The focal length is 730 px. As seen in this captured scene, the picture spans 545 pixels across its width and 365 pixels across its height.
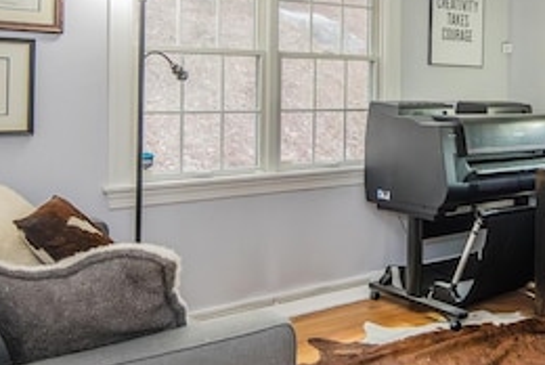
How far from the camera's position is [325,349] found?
134 inches

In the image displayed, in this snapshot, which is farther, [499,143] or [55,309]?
[499,143]

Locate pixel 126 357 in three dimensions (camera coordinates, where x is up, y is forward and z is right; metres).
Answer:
(-0.36, 1.57, -0.28)

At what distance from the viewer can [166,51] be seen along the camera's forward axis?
147 inches

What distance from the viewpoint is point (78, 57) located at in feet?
11.5

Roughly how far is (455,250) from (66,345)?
3.29 meters

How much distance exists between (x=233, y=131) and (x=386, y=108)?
32.6 inches

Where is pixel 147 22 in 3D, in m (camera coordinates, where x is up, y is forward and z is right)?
(0.77, 3.70, -0.58)

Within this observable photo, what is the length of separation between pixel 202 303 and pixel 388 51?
1797 mm

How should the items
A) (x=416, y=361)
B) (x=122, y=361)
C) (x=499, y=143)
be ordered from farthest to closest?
(x=499, y=143), (x=416, y=361), (x=122, y=361)

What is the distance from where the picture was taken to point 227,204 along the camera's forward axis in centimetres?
389

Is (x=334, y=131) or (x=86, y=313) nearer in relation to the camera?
(x=86, y=313)

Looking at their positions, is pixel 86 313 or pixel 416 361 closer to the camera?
pixel 86 313

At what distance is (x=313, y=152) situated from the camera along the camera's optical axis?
4201mm

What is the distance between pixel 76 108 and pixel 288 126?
1.13 meters

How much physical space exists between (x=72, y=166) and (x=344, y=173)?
148 cm

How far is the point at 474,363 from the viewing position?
10.1ft

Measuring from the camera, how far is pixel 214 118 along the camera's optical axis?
391 centimetres

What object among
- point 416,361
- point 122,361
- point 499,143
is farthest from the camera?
point 499,143

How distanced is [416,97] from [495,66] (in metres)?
0.76

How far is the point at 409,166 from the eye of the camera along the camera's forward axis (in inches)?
149

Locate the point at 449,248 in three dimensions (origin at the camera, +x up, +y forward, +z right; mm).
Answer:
(-420, 4497, 1122)

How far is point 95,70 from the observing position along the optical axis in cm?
353
